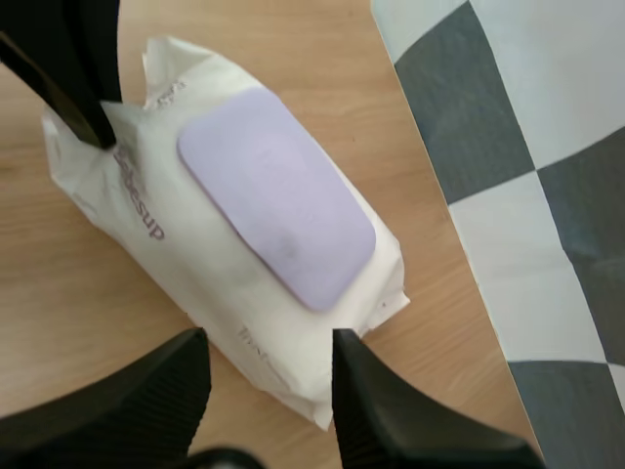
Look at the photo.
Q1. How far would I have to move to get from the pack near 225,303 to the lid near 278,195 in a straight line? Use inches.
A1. Roughly 2 inches.

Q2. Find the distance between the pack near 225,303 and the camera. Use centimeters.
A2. Roughly 18 centimeters from the viewpoint.

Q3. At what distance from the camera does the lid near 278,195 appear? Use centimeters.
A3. Looks like 19 centimeters.

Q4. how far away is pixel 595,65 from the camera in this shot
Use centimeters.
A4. Pixel 595,65 sits about 25 centimeters away.

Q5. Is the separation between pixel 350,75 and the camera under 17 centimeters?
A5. no

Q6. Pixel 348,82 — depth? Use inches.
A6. That's 14 inches.

